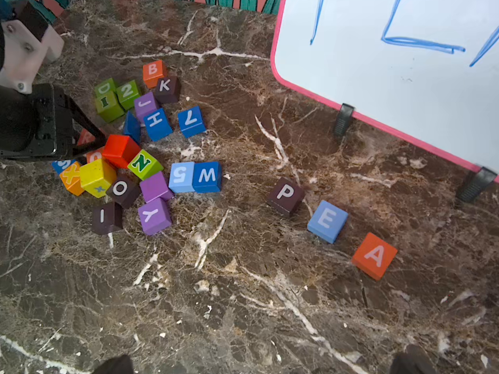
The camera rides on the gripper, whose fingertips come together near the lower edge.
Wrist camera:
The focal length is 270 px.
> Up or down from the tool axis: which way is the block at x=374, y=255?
It's down.
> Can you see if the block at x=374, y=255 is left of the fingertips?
no
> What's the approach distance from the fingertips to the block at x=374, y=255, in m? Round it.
Roughly 0.15 m ahead of the tips.
